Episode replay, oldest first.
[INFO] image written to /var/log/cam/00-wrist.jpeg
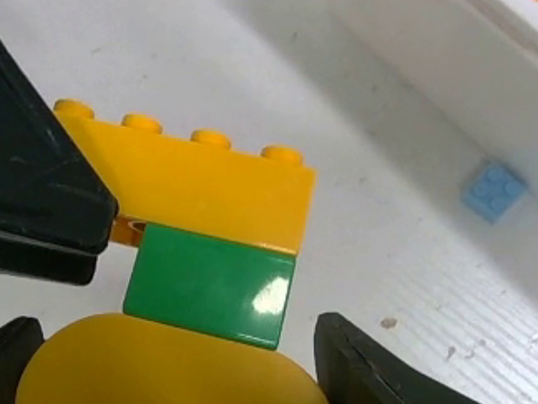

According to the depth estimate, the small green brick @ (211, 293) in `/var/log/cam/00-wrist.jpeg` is 5.1 inches from the camera.
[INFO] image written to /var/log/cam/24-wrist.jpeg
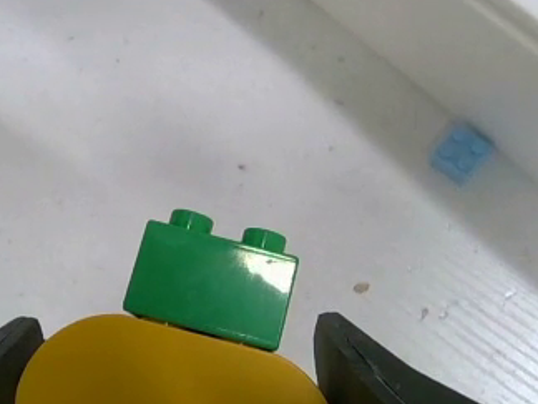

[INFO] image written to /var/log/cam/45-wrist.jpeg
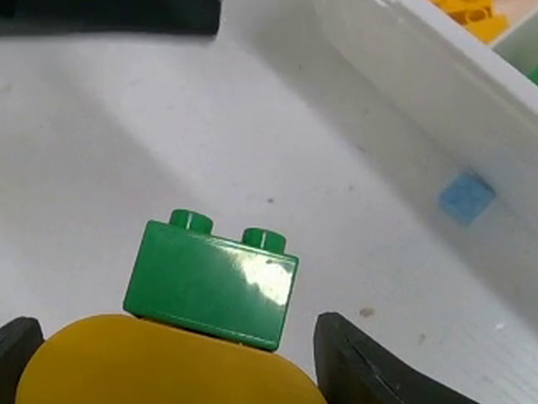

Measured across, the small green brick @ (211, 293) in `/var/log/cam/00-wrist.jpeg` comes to 0.7 inches.
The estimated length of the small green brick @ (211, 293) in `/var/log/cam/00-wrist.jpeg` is 1.2 inches.
